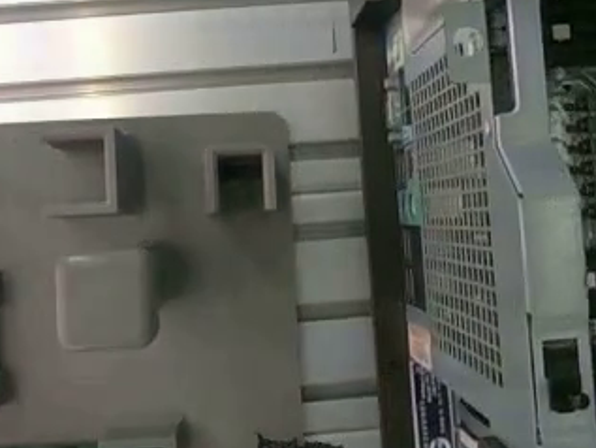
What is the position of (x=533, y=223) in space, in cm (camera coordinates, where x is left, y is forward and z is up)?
(-6.3, 20.6, 0.0)

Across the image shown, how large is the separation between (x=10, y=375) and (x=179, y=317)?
86 millimetres

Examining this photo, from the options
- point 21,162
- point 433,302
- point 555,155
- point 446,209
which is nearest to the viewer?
point 555,155

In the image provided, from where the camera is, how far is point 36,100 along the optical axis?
36.0 cm

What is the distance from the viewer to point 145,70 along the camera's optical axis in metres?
0.36

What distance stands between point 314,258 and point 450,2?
0.18 m

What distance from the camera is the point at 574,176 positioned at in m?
0.36

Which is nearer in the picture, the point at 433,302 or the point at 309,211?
the point at 433,302

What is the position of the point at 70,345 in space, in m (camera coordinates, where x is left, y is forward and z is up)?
(0.068, 0.221, -0.036)

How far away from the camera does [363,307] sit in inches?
14.72

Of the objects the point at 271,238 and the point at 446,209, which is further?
the point at 271,238

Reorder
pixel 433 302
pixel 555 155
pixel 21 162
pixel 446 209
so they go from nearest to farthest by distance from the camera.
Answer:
pixel 555 155 < pixel 446 209 < pixel 433 302 < pixel 21 162

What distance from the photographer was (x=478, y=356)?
256 mm

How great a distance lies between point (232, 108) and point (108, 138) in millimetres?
72

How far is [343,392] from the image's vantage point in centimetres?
37.3

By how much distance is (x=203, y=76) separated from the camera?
0.37 meters

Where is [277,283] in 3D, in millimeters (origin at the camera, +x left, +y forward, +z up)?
(10, 365, -29)

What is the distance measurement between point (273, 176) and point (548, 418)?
0.16 metres

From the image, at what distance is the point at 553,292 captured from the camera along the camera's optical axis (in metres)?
0.21

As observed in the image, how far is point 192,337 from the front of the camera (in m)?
0.36

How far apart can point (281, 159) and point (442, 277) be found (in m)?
0.11

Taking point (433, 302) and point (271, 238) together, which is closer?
point (433, 302)
